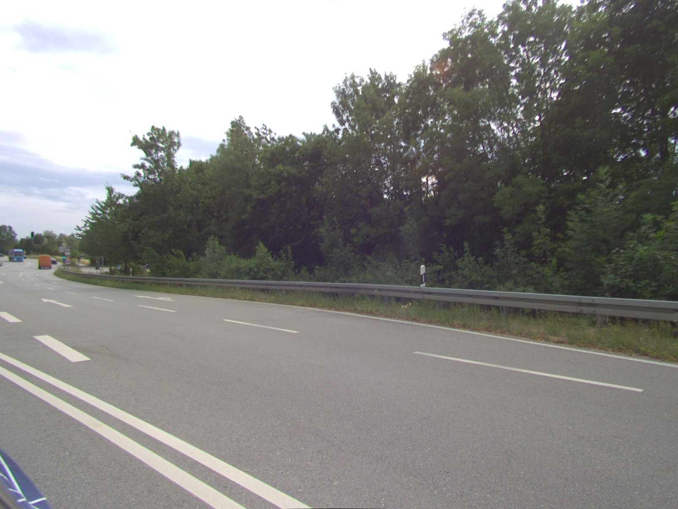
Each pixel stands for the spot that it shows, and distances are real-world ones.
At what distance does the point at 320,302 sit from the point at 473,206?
689cm

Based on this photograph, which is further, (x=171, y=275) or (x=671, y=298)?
(x=171, y=275)

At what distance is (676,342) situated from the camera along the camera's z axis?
6.39 meters

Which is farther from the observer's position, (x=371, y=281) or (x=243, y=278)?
(x=243, y=278)

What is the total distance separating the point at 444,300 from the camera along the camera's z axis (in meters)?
11.2

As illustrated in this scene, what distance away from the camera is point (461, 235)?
62.7 ft

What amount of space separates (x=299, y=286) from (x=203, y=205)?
24492 mm

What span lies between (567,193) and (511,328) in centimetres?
829

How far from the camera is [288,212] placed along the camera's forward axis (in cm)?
2675

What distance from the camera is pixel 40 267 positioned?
7865 centimetres

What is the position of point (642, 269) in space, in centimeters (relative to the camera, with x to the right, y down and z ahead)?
(614, 30, 857)

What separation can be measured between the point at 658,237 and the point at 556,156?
6.28 meters

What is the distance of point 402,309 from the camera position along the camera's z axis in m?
11.6

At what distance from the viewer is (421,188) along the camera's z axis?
883 inches

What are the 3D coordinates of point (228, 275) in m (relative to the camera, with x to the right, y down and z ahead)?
(-5.74, 1.04, 21.88)

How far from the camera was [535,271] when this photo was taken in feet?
37.2

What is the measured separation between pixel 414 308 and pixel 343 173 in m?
15.1

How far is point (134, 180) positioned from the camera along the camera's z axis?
29.4 meters

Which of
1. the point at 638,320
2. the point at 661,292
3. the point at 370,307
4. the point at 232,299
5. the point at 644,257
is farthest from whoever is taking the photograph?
the point at 232,299

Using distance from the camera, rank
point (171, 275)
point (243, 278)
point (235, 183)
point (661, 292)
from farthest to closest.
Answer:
point (235, 183) > point (171, 275) > point (243, 278) > point (661, 292)

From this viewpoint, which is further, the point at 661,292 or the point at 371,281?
the point at 371,281

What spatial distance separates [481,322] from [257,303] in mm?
8775

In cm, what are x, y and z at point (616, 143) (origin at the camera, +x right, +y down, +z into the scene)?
(904, -351, 1378)
